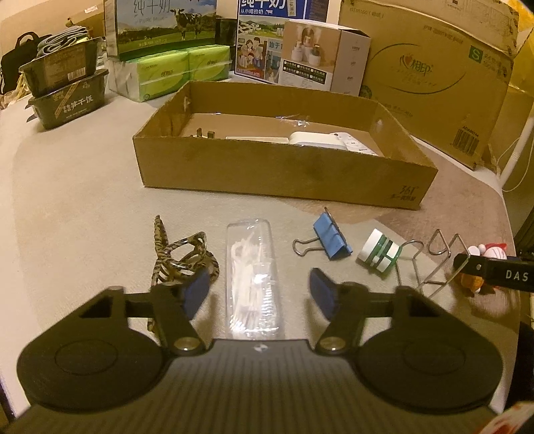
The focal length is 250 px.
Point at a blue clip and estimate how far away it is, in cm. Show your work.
Position in the image: (336, 247)
Opposite edges: (298, 255), (339, 230)
Size in the image = sqrt((339 - 298)**2 + (255 - 230)**2) = 48 px
Actual size ~ 4.3 cm
Depth = focal length * actual size / size in the image = 250 * 4.3 / 48 = 22.4 cm
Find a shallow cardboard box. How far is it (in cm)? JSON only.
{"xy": [173, 159], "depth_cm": 23.3}
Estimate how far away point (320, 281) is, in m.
0.12
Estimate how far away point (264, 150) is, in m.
0.22
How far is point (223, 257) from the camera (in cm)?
20.7
